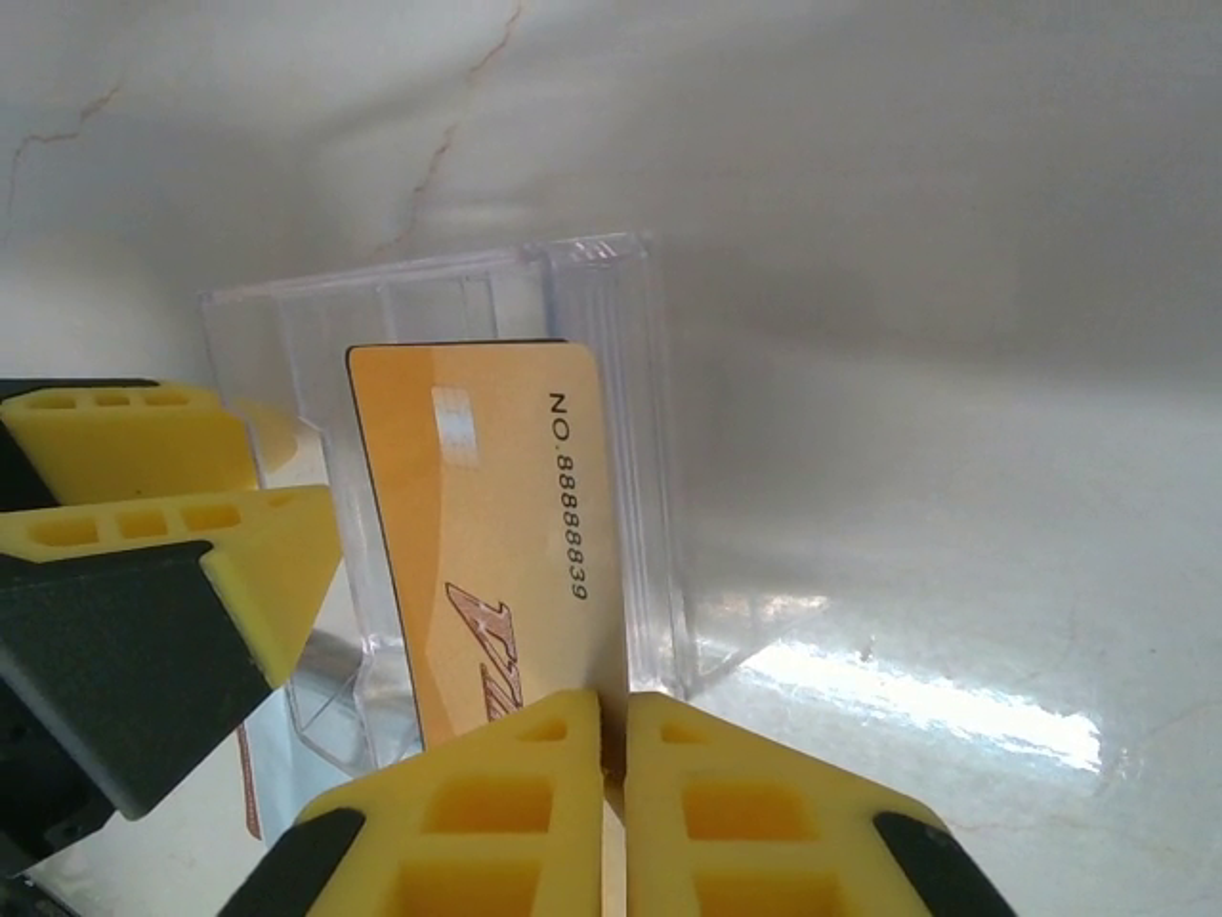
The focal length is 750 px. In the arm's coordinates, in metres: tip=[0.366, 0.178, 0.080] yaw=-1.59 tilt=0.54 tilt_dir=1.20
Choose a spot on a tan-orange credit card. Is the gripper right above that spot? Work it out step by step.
Tan-orange credit card: pixel (487, 535)
Spot straight below the gripper: (779, 546)
Gap right in the image: about -0.023 m
Gap up in the image: about 0.020 m
Image right, in the arm's axes = (cos(yaw), sin(yaw)) = (cos(-1.59), sin(-1.59)) = (-0.019, -1.000)
Image up, in the arm's axes = (-sin(yaw), cos(yaw)) = (1.000, -0.019)
Move = gap right * image right + gap up * image up = -0.023 * (-0.019, -1.000) + 0.020 * (1.000, -0.019) = (0.020, 0.023) m
New position = tip + move = (0.366, 0.178) + (0.020, 0.023) = (0.386, 0.201) m
Length of the move = sqrt(0.020^2 + 0.023^2) = 0.030 m
Lined up (within 0.02 m)? 0.030 >= 0.02, so no
